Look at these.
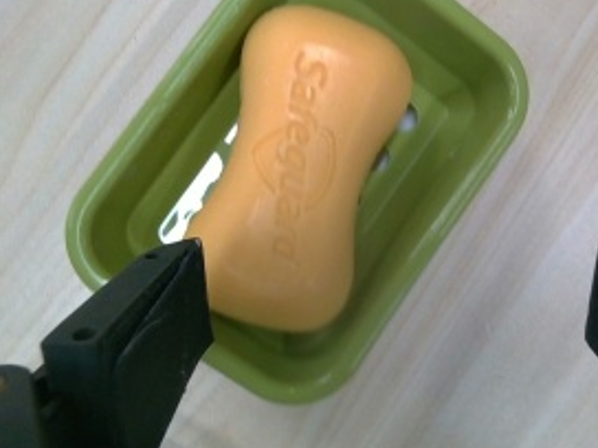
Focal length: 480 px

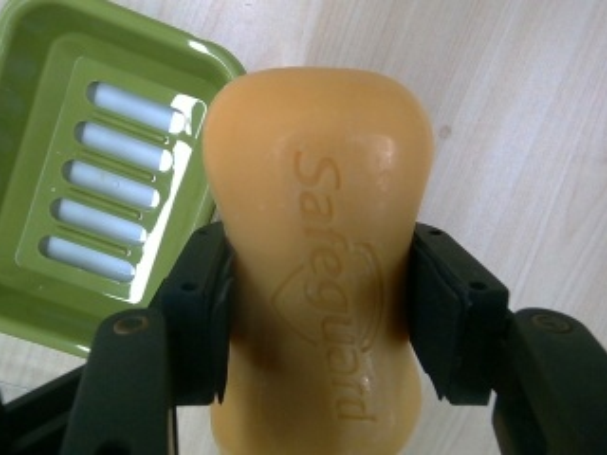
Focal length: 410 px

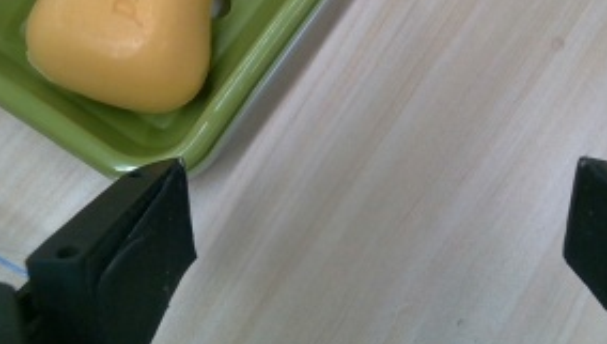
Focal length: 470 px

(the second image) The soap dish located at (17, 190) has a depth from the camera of 160 millimetres.
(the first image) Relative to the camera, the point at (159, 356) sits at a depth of 78 millimetres.
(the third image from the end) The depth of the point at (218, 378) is 171 millimetres.
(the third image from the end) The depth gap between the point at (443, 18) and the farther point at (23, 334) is 28 millimetres.
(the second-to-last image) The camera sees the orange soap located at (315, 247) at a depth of 78 millimetres.
